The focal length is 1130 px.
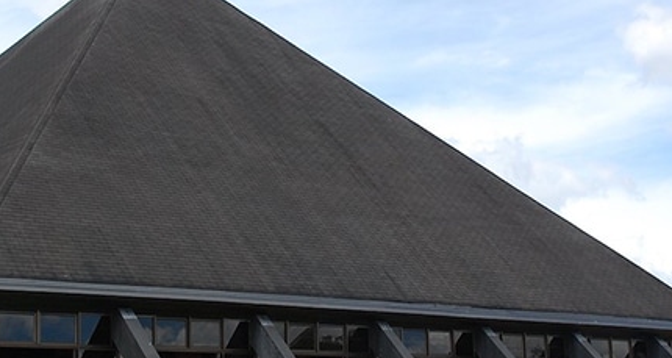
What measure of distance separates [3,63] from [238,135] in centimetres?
1082

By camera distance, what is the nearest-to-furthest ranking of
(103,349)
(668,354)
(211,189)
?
1. (103,349)
2. (211,189)
3. (668,354)

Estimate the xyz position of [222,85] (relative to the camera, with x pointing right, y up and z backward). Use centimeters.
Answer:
(-344, 285, -3413)

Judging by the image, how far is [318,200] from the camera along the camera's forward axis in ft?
102

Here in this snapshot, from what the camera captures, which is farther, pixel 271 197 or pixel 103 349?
pixel 271 197

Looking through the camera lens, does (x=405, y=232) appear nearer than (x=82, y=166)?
No

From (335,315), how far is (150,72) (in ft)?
31.0

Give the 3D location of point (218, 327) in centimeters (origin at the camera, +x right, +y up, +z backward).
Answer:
(-272, -342, -2582)

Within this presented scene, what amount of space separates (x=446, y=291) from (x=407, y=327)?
1451 millimetres

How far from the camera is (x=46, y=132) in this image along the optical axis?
2708 cm

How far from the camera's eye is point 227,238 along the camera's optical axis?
2699 centimetres

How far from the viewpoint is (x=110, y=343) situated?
79.5 feet

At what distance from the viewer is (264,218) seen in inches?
1135

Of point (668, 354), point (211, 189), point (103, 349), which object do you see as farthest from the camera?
point (668, 354)

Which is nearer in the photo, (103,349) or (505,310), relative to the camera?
(103,349)

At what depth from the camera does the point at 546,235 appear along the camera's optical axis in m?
37.6

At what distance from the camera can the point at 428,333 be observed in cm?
2980

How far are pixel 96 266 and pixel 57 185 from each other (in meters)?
2.81

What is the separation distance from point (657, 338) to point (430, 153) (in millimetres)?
9442

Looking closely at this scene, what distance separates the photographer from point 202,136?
30694 millimetres

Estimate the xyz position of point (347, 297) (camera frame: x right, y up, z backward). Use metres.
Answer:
(0.28, -2.87, -27.18)

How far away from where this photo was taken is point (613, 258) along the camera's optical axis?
38519mm

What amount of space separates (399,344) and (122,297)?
746 cm
